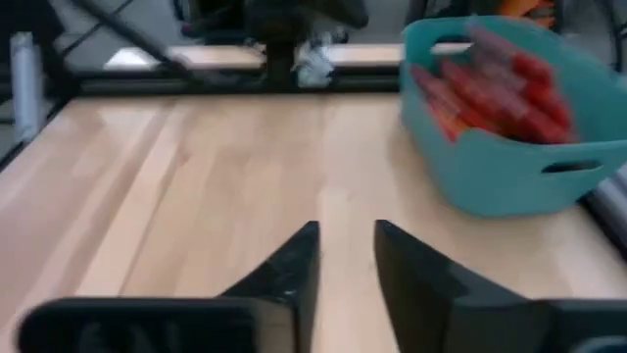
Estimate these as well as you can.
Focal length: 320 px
Assess if the surface at column 110, row 188 is at a larger distance from the camera than the surface at column 24, row 79. True or false?
False

How far does the camera sit from the surface at column 229, row 50? A rough figure will do.
0.65 m

As seen in the photo, which lies farther from the camera: the surface at column 123, row 286 or the surface at column 318, row 63?
The surface at column 318, row 63

